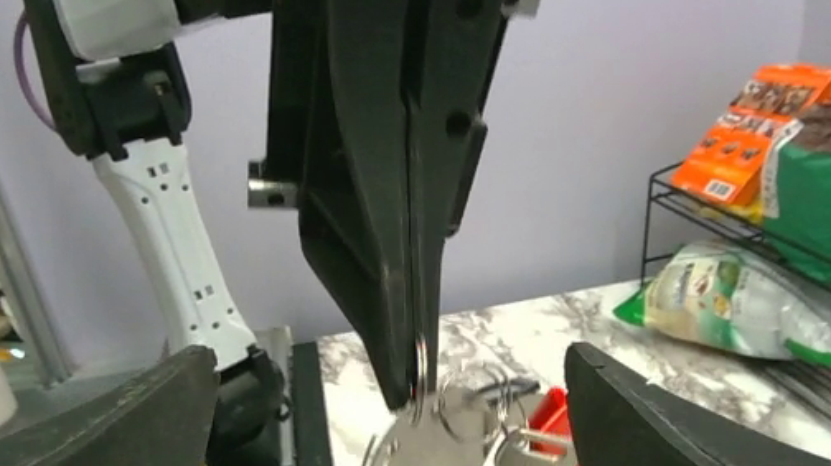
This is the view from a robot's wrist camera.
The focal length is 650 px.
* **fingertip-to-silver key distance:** 0.05m
